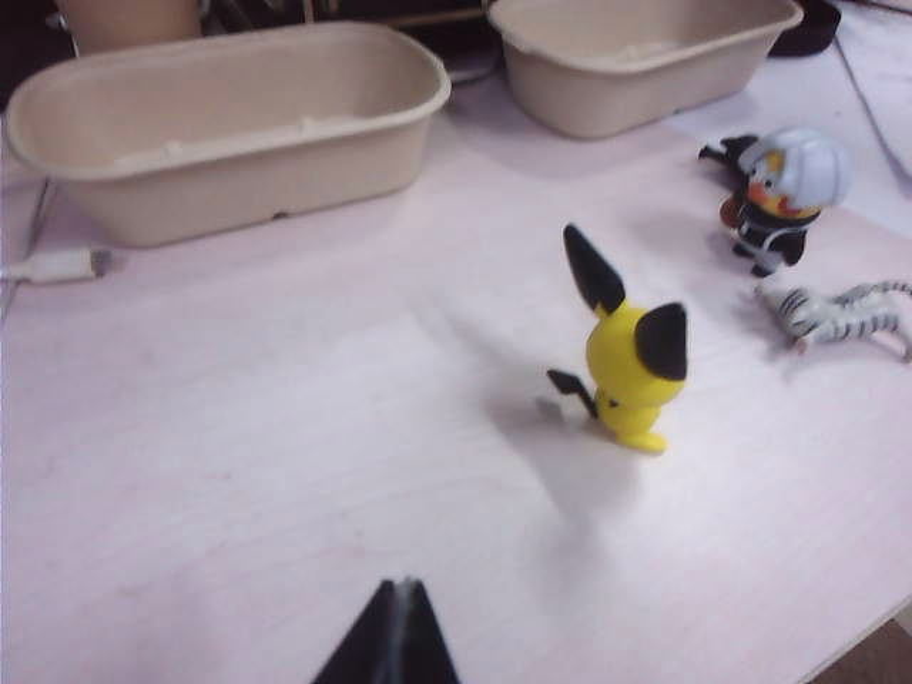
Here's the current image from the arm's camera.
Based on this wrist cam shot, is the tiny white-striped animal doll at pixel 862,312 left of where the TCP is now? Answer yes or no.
no

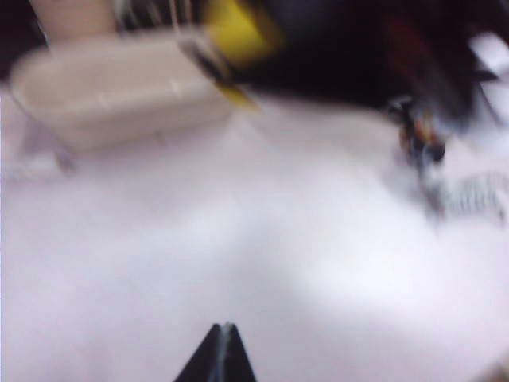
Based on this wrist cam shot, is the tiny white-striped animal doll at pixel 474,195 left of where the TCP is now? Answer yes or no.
no

